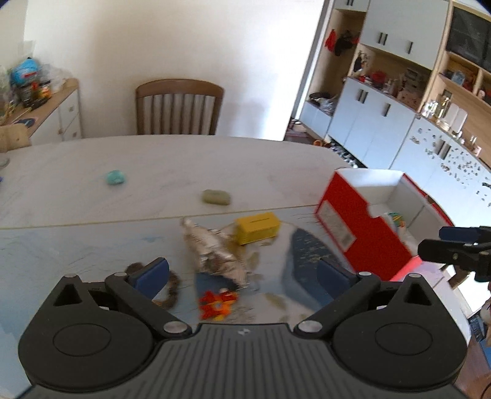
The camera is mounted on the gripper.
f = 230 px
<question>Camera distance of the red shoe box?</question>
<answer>~0.339 m</answer>
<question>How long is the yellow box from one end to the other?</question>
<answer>~0.080 m</answer>
